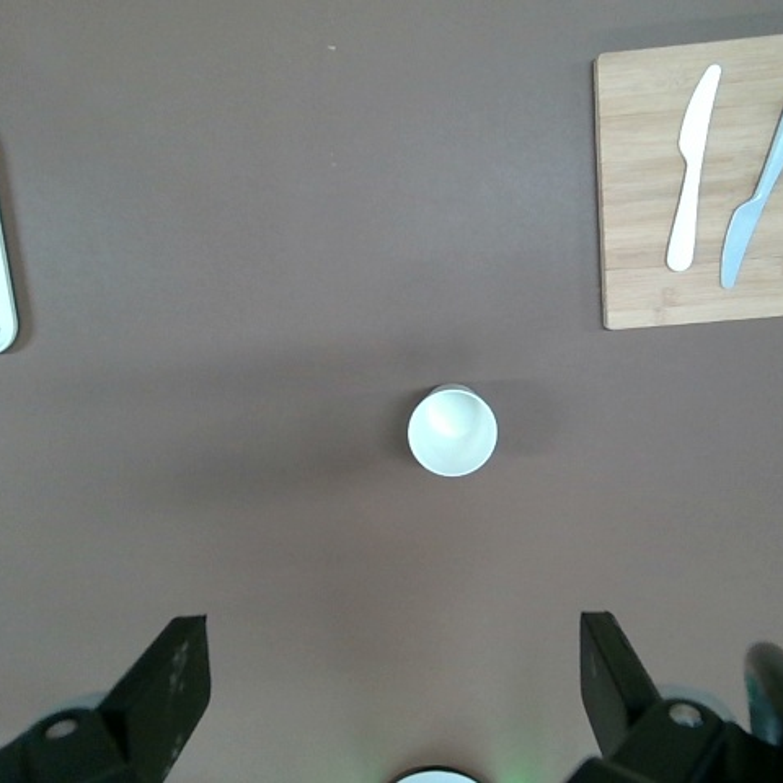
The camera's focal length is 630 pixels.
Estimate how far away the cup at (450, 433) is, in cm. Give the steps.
True size: about 8.0 cm
Edges: (421, 464), (483, 401)
Apparent size = sqrt((483 - 421)^2 + (464 - 401)^2) = 88 px
Distance from the camera = focal length * true size / apparent size = 630 * 8.0 / 88 = 57.3 cm
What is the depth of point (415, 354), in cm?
60.9
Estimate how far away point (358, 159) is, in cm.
57.2
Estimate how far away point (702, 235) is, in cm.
57.3
